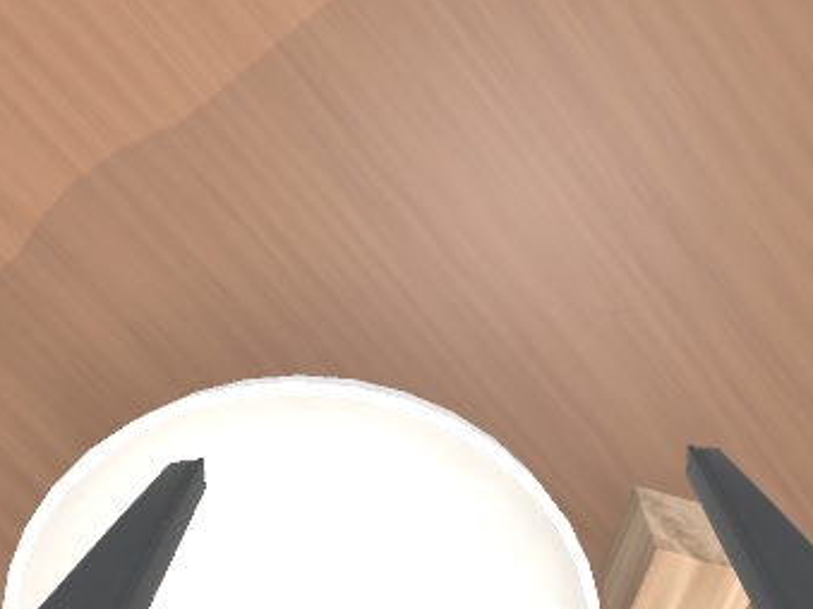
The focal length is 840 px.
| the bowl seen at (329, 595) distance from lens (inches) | 10.2 |
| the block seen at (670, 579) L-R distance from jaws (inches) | 2.4 to the right |
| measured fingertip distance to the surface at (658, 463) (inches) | 5.8 |
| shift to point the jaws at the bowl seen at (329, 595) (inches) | 1.4 to the left; 4.4 down |
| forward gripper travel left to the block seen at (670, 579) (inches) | 3.2 |
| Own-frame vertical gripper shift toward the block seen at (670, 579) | down |
